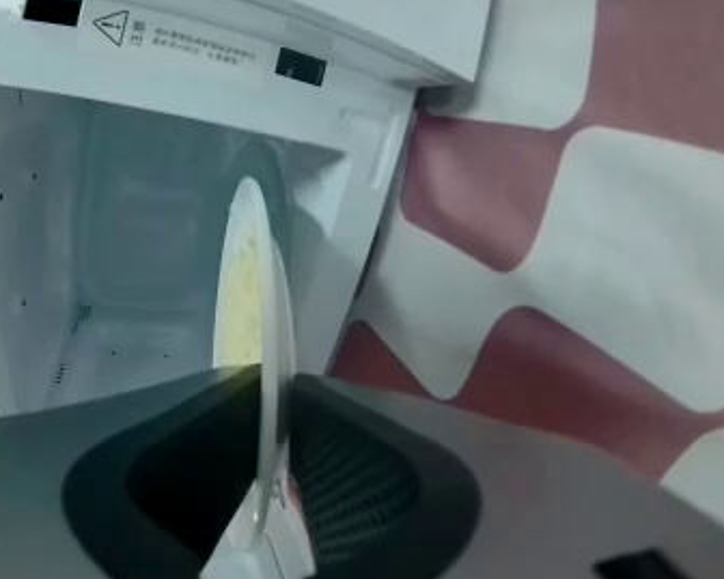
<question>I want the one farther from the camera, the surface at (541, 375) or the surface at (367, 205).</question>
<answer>surface at (367, 205)</answer>
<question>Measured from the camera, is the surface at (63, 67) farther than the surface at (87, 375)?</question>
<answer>Nope</answer>
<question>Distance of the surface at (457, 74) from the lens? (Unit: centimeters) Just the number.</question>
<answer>12.1</answer>
